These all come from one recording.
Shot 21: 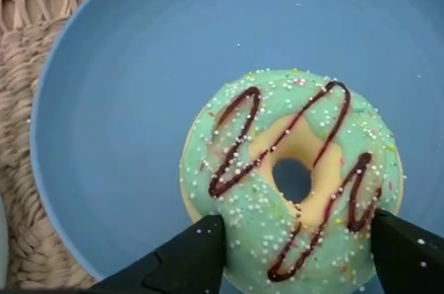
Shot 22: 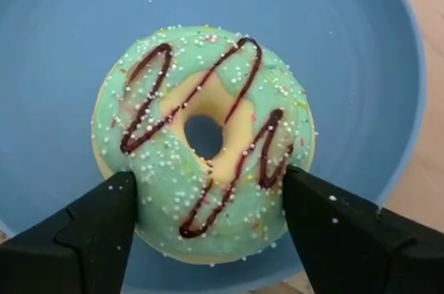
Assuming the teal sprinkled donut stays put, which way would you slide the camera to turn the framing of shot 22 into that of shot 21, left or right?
left
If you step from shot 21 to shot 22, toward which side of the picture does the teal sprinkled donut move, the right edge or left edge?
left edge
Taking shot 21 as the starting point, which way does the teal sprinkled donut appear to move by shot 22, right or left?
left
